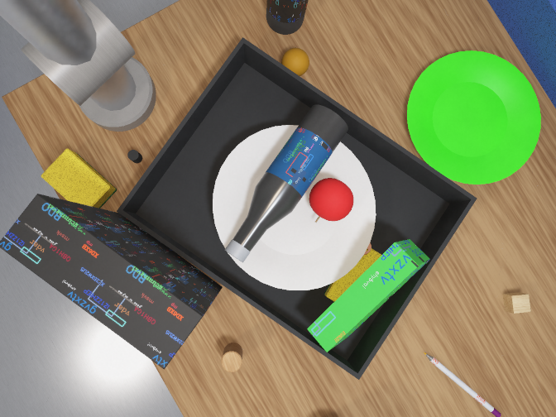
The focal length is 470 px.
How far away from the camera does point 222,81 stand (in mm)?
692

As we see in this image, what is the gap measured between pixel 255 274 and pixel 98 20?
0.362m

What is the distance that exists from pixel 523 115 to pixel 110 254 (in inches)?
25.70

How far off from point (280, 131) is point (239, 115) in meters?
0.085

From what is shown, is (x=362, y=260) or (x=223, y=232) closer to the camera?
(x=223, y=232)

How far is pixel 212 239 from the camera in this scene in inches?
28.10

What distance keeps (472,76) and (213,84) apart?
41.1 centimetres

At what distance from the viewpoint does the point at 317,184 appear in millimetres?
659

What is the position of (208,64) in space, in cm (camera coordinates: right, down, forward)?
(-11.0, -22.5, 73.7)

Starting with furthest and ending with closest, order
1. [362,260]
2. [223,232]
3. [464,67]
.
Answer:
1. [464,67]
2. [362,260]
3. [223,232]

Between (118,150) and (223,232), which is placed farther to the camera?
(118,150)

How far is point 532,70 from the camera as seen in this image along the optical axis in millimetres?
764

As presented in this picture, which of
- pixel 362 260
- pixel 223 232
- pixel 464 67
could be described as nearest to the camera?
pixel 223 232

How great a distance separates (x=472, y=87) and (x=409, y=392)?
48.4 centimetres

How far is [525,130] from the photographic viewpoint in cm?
74.4

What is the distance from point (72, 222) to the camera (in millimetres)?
423

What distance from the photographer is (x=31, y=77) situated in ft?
5.073

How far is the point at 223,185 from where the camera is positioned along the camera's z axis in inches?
25.77

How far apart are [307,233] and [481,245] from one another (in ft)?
0.920

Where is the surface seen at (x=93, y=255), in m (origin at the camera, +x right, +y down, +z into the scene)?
(-0.166, 0.042, 0.422)

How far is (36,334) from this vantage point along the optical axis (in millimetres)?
1486

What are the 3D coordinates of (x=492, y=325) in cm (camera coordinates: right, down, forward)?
(32.9, 18.0, 73.1)
